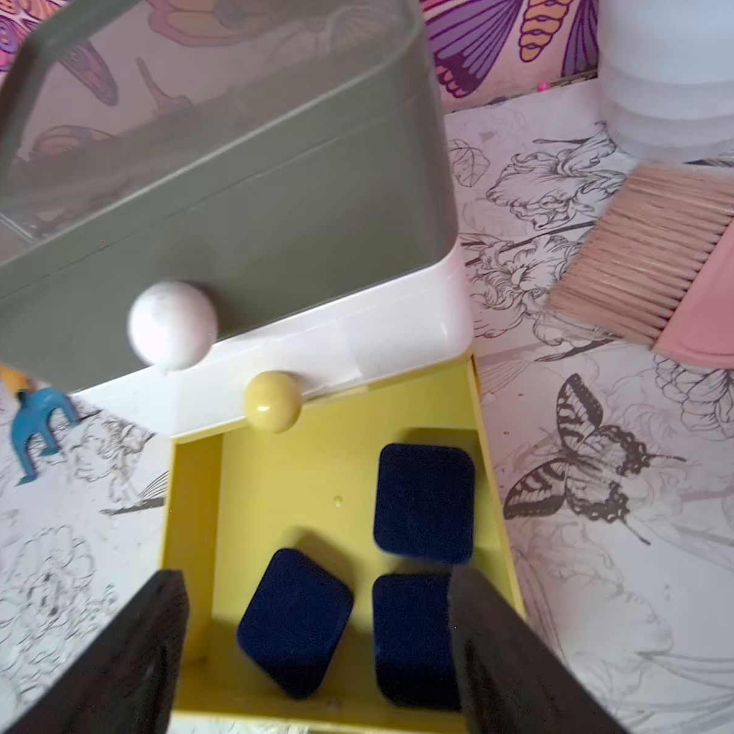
Tapping the white ball knob on its left edge sends it which way, toward the centre or away from the centre of the image? Answer in JSON.

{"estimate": "toward the centre"}

If someone looks at a mirrored copy of this photo, which side, right or left, should they search for the white ball knob? Answer in JSON.

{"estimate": "right"}

